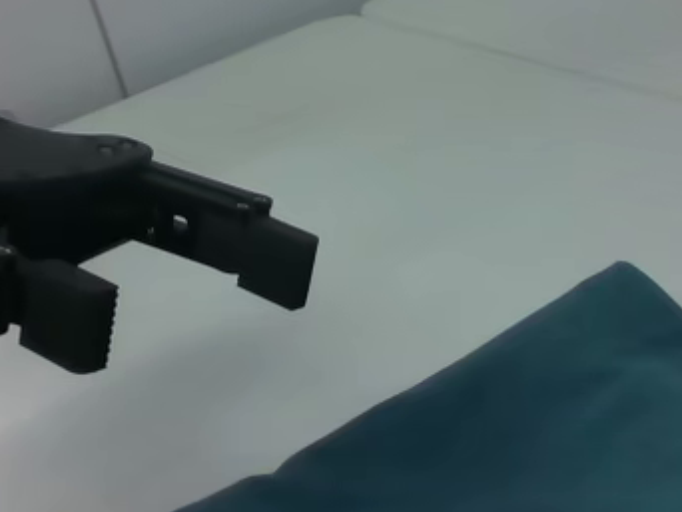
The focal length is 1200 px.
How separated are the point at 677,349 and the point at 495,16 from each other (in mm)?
436

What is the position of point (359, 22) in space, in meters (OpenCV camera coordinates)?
(0.014, -0.168, 0.862)

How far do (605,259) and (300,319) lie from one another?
0.424 ft

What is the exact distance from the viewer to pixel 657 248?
492 mm

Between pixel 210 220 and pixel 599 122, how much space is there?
303 mm

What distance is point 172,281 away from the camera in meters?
0.578

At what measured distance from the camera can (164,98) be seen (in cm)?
82.6

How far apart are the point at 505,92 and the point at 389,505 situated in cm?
36.8

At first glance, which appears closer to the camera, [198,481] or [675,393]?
[675,393]

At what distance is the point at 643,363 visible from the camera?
39.5 centimetres

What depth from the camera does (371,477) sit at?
0.392 metres

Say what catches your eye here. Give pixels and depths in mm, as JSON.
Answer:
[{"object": "shirt", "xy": [597, 497], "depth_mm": 311}]

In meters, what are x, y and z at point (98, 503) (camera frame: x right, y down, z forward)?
(-0.087, 0.089, 0.439)

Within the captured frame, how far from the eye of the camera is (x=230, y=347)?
51.0 centimetres

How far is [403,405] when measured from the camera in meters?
0.422

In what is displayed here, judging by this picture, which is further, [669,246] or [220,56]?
[220,56]

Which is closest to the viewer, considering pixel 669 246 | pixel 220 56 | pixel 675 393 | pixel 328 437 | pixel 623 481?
pixel 623 481

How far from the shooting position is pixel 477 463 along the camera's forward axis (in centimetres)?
37.8
